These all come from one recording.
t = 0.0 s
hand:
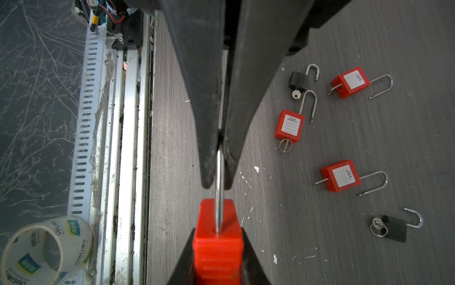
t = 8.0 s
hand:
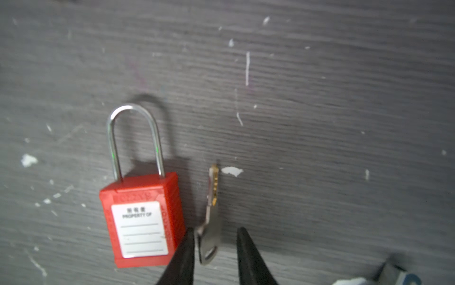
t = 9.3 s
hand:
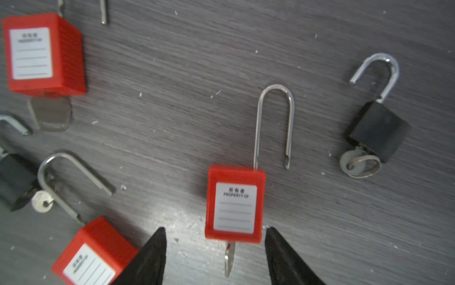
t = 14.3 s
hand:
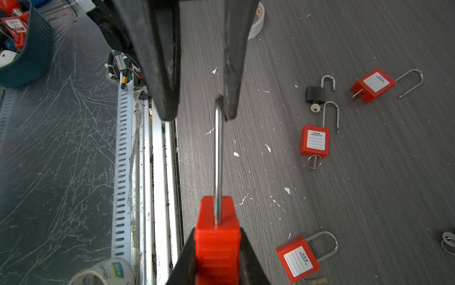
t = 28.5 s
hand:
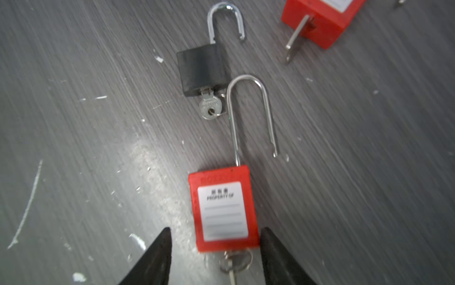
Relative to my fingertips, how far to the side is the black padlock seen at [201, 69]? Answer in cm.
1cm left

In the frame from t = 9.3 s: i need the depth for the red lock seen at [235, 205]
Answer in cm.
11cm

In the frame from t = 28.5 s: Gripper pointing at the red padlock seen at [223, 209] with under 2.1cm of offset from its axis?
yes

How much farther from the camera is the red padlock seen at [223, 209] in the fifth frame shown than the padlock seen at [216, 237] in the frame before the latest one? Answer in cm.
3cm

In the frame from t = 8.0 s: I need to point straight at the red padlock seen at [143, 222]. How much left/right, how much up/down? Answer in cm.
4cm left, 1cm up

